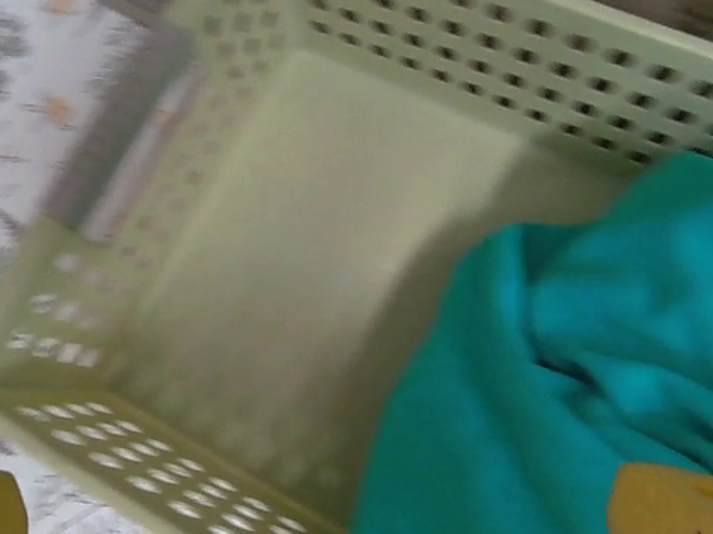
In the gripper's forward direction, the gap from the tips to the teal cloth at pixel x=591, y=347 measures 8.1 cm.
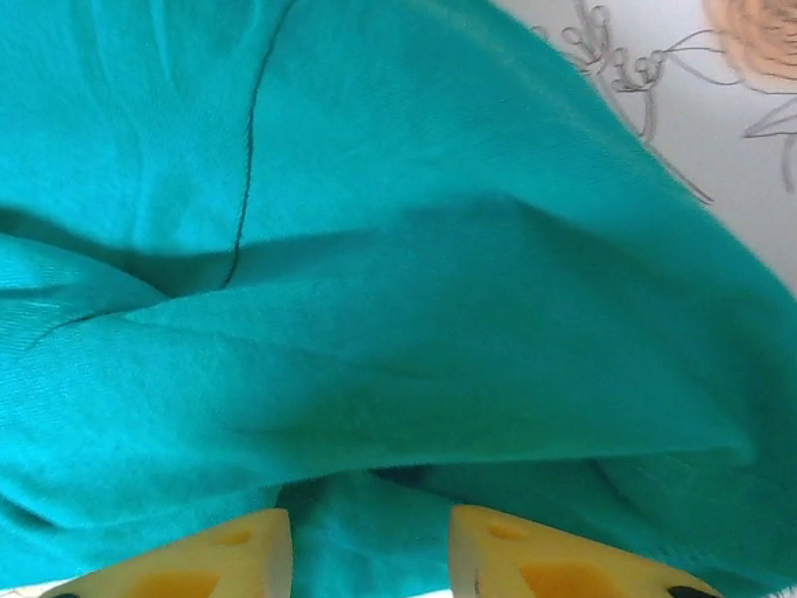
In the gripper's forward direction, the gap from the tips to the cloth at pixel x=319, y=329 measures 2.2 cm.
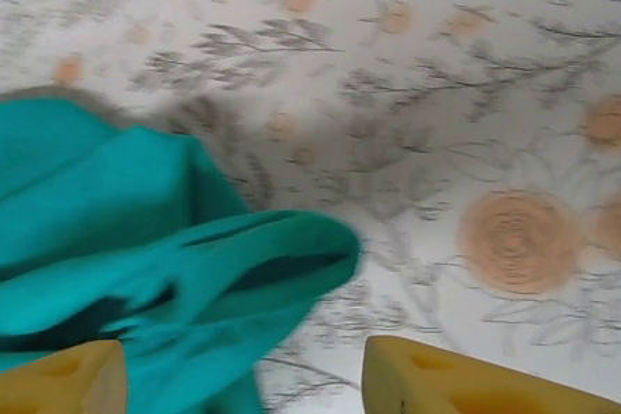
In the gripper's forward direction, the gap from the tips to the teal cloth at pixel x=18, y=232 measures 13.4 cm.
